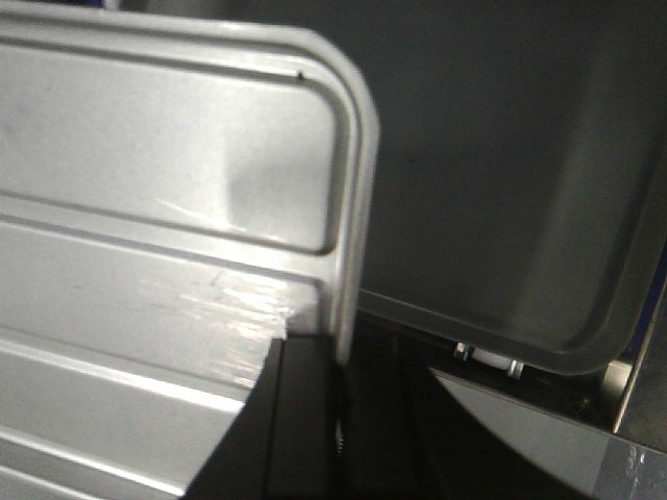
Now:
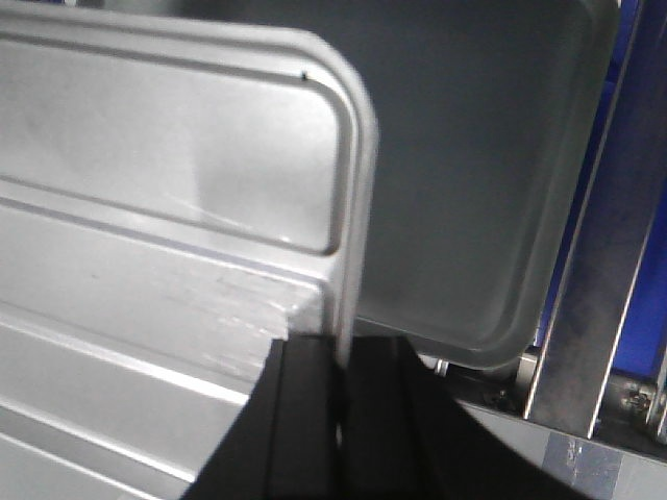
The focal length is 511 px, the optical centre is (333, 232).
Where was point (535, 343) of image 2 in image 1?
[629, 349]
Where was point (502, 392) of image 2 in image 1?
[586, 400]
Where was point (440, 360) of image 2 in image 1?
[514, 361]
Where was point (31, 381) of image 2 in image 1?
[68, 380]
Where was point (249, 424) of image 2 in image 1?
on the gripper
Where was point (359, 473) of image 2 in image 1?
on the gripper
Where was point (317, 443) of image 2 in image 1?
on the gripper
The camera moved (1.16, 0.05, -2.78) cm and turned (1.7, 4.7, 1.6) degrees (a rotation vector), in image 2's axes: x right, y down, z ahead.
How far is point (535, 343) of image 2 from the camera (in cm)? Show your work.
Same point in image 1: (629, 349)
Lens distortion: small
Without the rotation = (629, 349) rotated by (-1.7, -4.7, -1.6) degrees = (580, 352)
Disparity in x = 580 - 535 = 45 px
Pixels from centre = 580 - 333 = 247 px
Depth = (focal length · move right - pixels from centre · move ahead) / disparity = (511 · 1.16 - 247 · (-2.78)) / 45 = (592.76 - (-686.66)) / 45 = 1279.42 / 45 = 28.4 cm
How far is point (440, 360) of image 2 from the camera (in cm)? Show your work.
Same point in image 1: (514, 361)
Lens distortion: small
Without the rotation = (514, 361) rotated by (-1.7, -4.7, -1.6) degrees = (473, 369)
Disparity in x = 473 - 440 = 33 px
Pixels from centre = 473 - 333 = 140 px
Depth = (focal length · move right - pixels from centre · move ahead) / disparity = (511 · 1.16 - 140 · (-2.78)) / 33 = (592.76 - (-389.2)) / 33 = 981.96 / 33 = 29.8 cm
